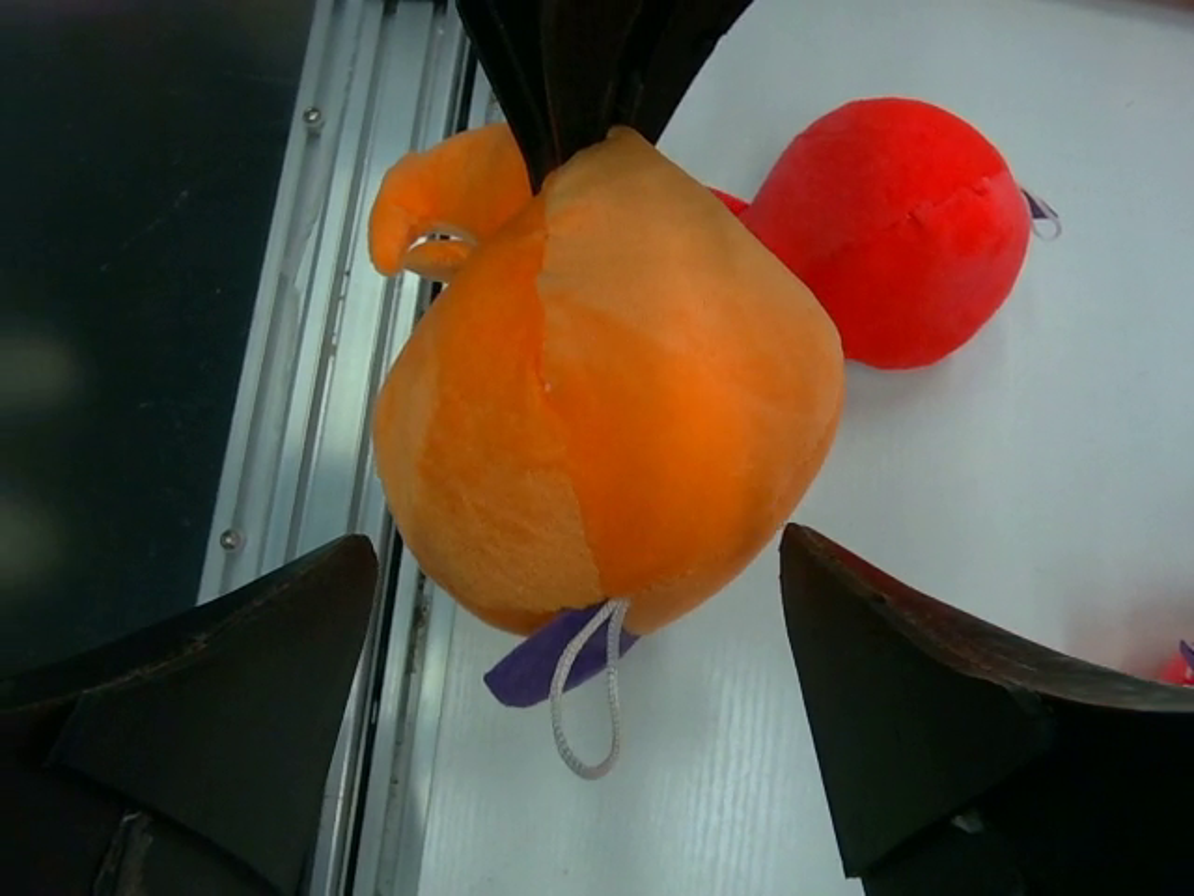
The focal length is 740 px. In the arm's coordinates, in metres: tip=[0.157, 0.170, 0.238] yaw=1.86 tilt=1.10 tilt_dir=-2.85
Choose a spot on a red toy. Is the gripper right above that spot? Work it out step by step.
Red toy: at (888, 206)
Where the gripper would land: (574, 548)
Gap right in the image ≈ 0.119 m
Gap up in the image ≈ 0.144 m
Image right, in the arm's axes = (cos(yaw), sin(yaw)) = (cos(1.86), sin(1.86)) = (-0.285, 0.958)
Image up, in the arm's axes = (-sin(yaw), cos(yaw)) = (-0.958, -0.285)
Move = gap right * image right + gap up * image up = 0.119 * (-0.285, 0.958) + 0.144 * (-0.958, -0.285) = (-0.172, 0.073) m
Goal = tip + move = (0.157, 0.170) + (-0.172, 0.073) = (-0.015, 0.243) m
Distance to move = sqrt((-0.172)^2 + 0.073^2) = 0.187 m
Lined up (within 0.02 m)? 0.187 >= 0.02, so no
